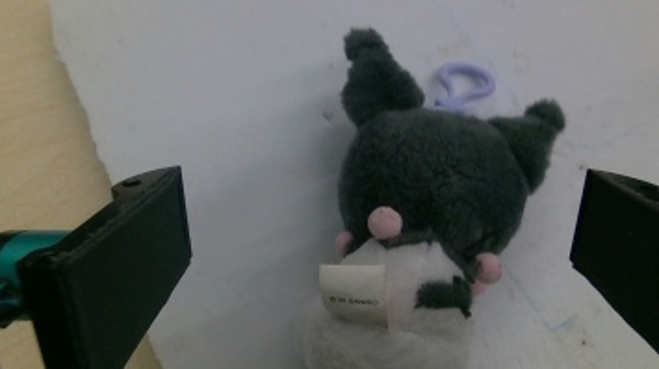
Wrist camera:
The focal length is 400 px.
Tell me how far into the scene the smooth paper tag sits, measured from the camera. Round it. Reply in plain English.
The depth is 11 cm.
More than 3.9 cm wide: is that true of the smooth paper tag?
No
